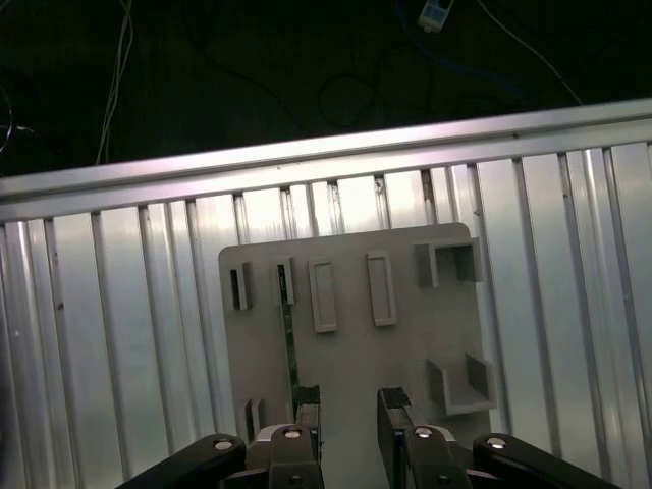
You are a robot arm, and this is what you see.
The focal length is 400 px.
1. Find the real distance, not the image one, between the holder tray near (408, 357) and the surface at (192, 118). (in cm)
About 105.9 cm.
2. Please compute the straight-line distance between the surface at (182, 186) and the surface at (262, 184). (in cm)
About 6.7 cm.
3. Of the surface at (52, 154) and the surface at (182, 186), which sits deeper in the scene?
The surface at (52, 154).
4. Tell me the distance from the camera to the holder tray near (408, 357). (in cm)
About 32.8 cm.
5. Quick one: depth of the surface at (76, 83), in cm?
About 116.6 cm.
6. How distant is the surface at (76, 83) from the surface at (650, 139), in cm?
About 135.9 cm.
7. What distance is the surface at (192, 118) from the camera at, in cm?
About 116.2 cm.
